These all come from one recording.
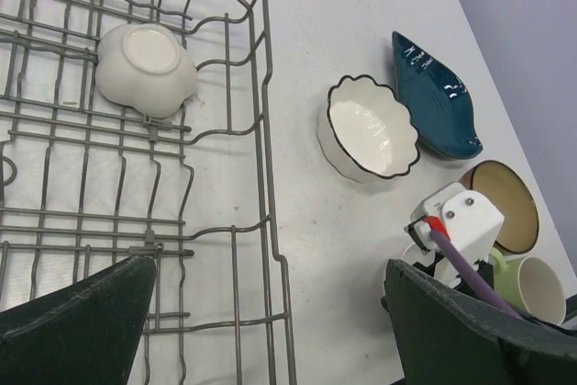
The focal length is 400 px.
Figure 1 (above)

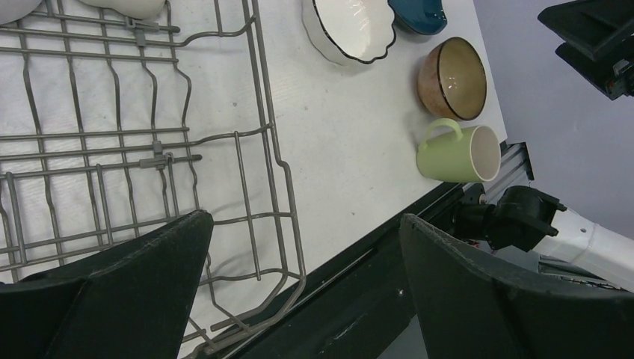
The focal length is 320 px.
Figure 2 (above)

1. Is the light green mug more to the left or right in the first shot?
right
